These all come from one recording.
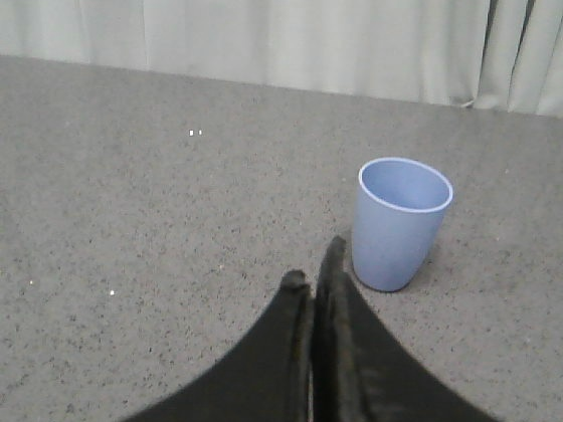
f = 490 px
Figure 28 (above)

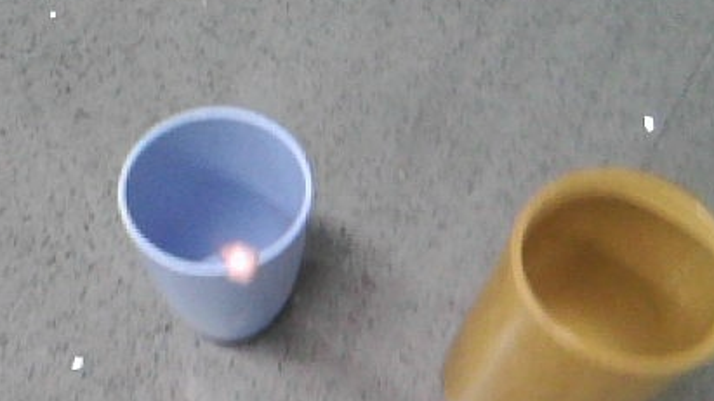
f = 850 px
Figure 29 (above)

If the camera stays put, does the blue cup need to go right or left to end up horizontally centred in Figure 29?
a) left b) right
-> b
